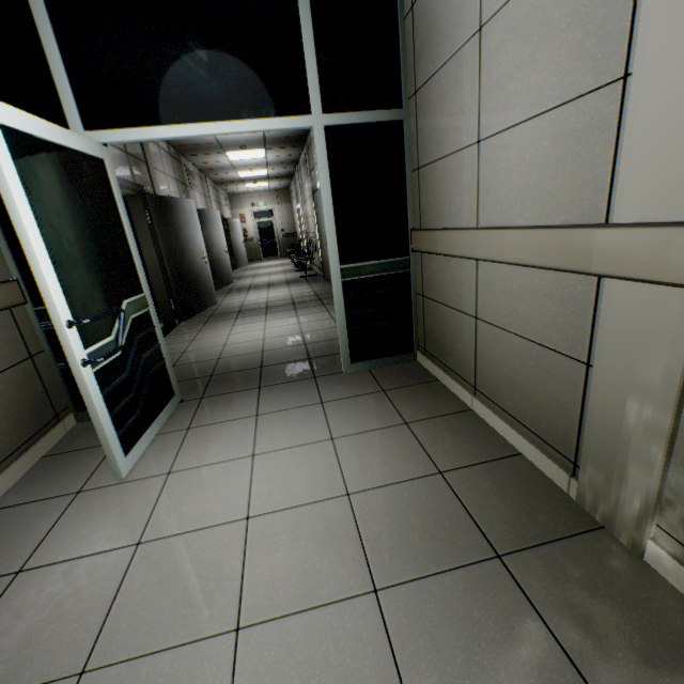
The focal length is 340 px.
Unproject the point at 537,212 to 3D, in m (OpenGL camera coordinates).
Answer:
(0.86, 0.57, -1.50)

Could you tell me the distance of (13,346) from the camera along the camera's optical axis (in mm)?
2328

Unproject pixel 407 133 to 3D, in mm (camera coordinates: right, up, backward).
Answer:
(505, 1605, -2627)

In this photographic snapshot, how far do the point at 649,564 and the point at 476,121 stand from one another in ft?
6.89

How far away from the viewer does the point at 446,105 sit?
81.4 inches

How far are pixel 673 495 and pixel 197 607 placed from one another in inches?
67.8

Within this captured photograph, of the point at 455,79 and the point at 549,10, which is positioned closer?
the point at 549,10

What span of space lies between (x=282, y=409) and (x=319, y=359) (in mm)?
998

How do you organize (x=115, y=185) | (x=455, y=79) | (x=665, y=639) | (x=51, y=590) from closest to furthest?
(x=665, y=639)
(x=51, y=590)
(x=455, y=79)
(x=115, y=185)

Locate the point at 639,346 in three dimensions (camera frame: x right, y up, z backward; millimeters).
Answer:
(989, -16, -1137)

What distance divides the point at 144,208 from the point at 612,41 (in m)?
5.75

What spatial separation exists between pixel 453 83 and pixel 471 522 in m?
2.31

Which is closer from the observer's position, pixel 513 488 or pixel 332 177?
pixel 513 488

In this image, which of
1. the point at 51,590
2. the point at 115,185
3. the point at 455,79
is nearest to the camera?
the point at 51,590

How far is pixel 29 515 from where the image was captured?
185 cm

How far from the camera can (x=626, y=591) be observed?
3.83 feet

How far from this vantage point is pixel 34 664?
1.16 metres

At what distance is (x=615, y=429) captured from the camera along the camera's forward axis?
1278 millimetres

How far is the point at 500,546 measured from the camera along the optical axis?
54.1 inches

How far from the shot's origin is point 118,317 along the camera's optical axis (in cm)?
223

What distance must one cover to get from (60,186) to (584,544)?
3.03m

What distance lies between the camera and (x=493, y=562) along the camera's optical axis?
4.32 feet
